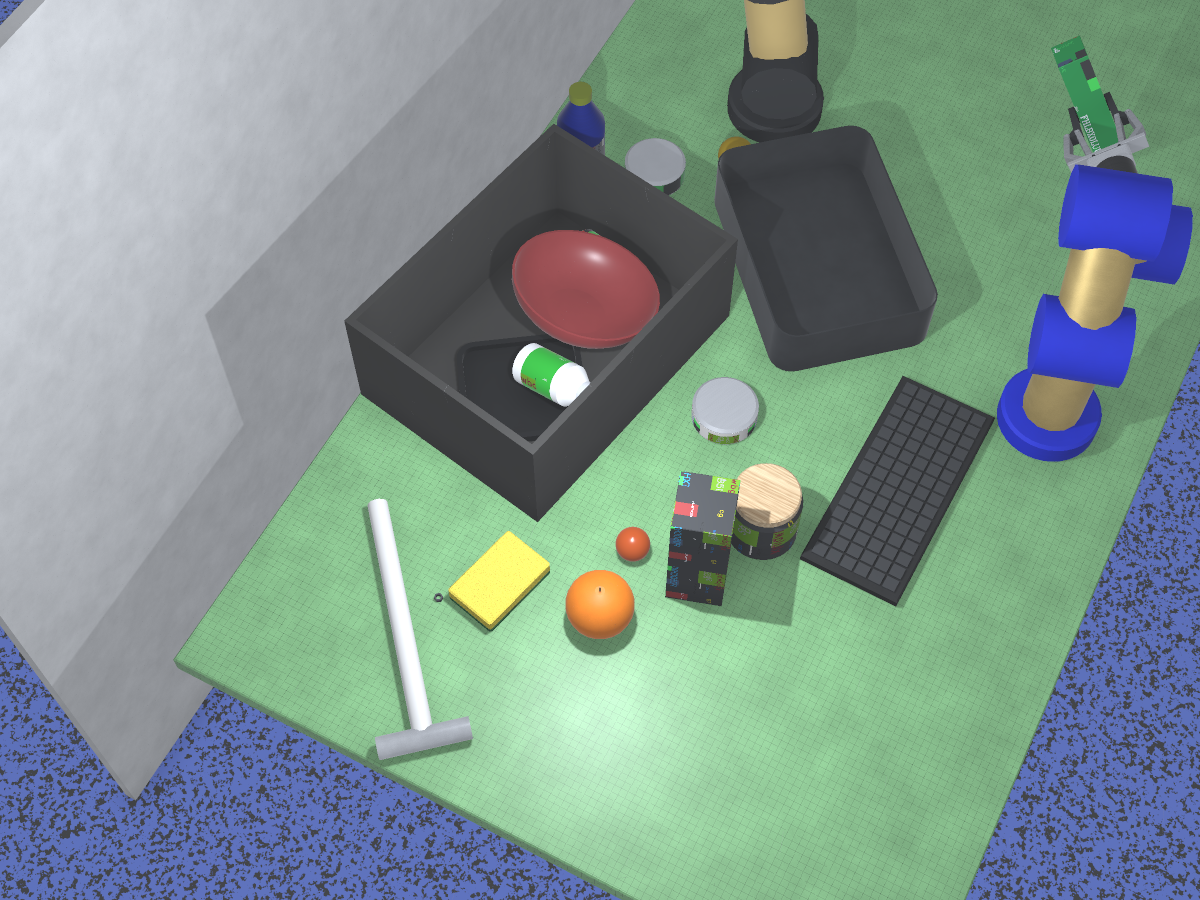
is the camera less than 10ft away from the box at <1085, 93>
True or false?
true

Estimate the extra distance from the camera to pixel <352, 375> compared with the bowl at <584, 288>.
Around 2.7ft, I think.

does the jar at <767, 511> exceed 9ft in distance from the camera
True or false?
false

